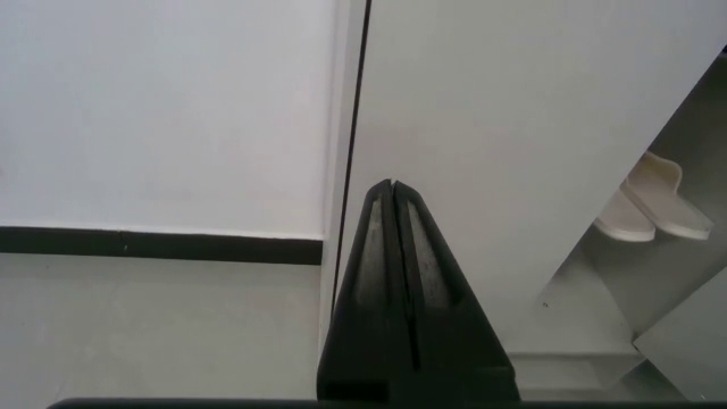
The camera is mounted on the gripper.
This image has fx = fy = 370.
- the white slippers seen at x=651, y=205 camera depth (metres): 0.443
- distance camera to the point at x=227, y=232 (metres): 0.686
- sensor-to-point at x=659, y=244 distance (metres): 0.531
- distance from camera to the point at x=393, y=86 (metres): 0.229
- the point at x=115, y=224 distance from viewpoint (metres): 0.666
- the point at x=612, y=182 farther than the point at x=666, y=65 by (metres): 0.066
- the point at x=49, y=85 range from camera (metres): 0.502
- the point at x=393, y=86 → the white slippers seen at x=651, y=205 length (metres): 0.399
